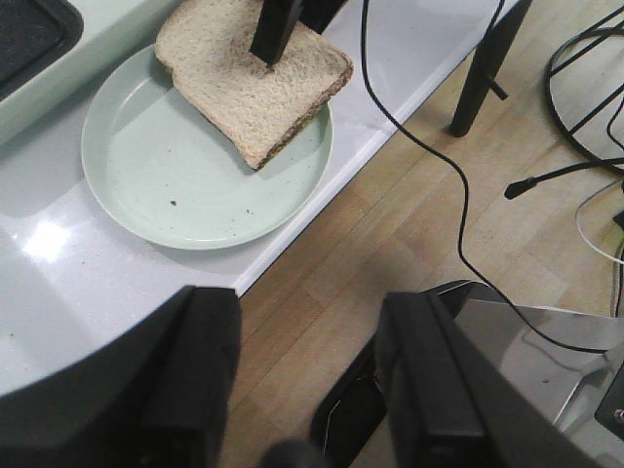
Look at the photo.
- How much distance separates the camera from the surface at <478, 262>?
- Approximately 112.0 cm.
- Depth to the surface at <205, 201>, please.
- Approximately 35.2 cm.
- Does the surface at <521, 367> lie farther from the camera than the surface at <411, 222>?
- No.
